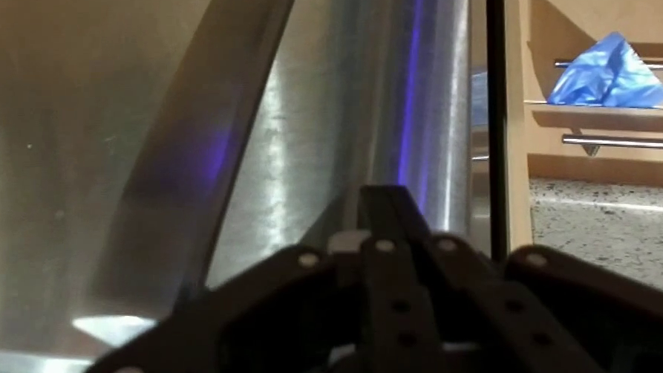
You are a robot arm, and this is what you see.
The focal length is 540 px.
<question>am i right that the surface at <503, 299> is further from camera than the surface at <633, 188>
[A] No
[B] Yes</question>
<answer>[A] No</answer>
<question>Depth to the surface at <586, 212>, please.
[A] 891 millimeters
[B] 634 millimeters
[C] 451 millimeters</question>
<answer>[B] 634 millimeters</answer>
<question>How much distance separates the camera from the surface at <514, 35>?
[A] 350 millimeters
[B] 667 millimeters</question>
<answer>[B] 667 millimeters</answer>
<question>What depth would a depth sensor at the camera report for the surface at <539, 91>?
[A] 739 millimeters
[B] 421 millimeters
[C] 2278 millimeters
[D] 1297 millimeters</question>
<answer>[A] 739 millimeters</answer>
